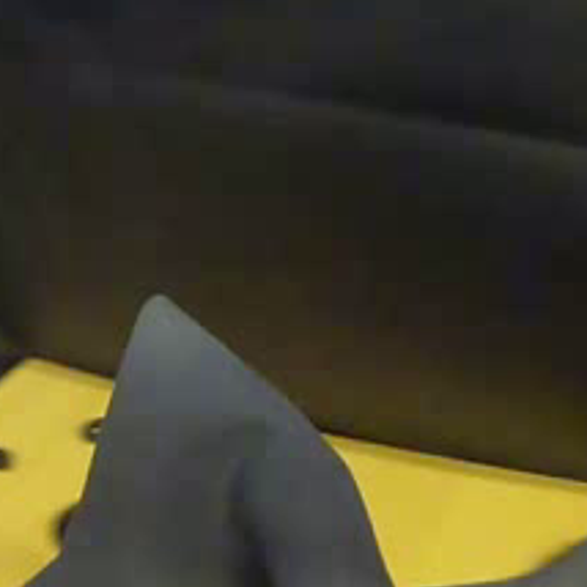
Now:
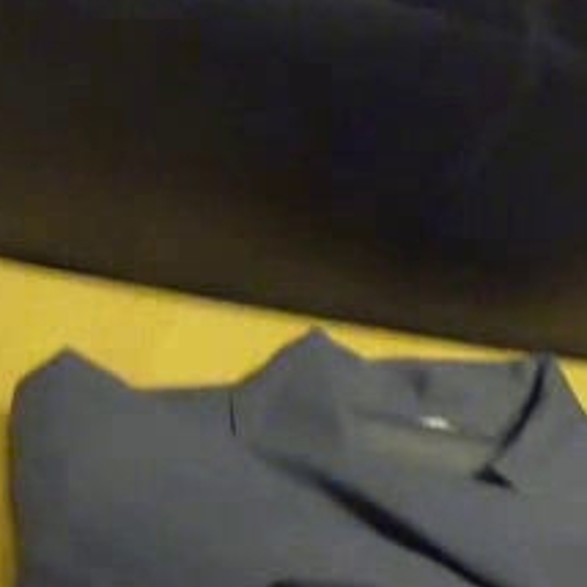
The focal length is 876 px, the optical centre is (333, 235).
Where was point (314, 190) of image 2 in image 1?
out of view
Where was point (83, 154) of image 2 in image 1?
[361, 334]
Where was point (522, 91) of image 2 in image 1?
out of view
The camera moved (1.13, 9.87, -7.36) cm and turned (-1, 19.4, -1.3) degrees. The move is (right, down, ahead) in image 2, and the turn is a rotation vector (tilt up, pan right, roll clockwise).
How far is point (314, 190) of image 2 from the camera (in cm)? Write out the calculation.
Same point in image 1: out of view, so can't triangulate
Depth by eye: about 49.2 cm
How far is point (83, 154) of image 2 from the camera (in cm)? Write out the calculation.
Same point in image 1: (361, 334)
Lens distortion: too large to triangulate
Depth by eye: about 48.5 cm
